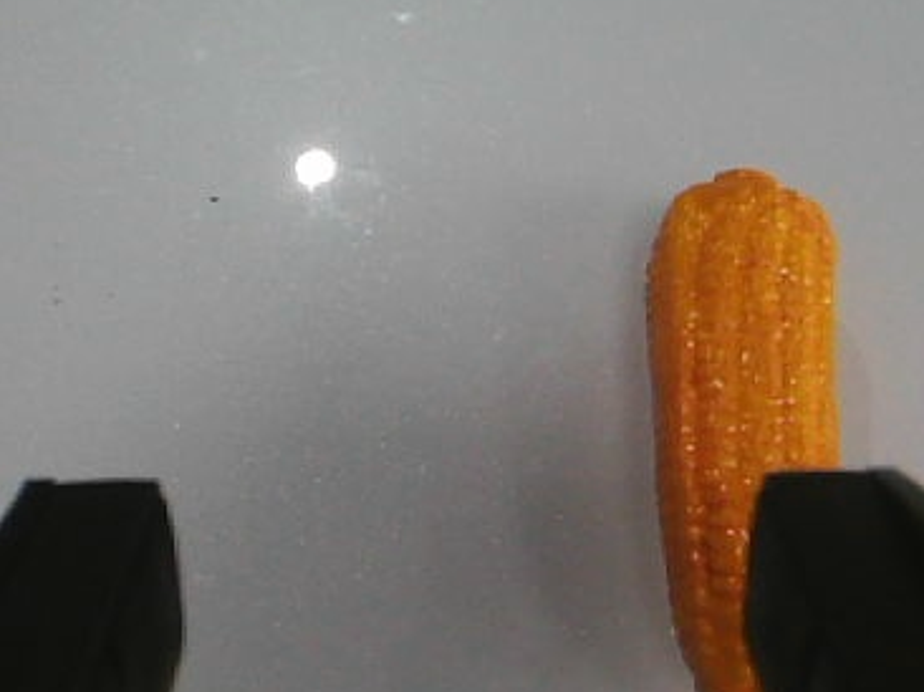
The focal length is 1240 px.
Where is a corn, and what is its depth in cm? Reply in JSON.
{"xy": [740, 263], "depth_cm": 30.2}
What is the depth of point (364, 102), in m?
0.387
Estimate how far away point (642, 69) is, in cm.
38.2
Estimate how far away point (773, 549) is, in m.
0.105
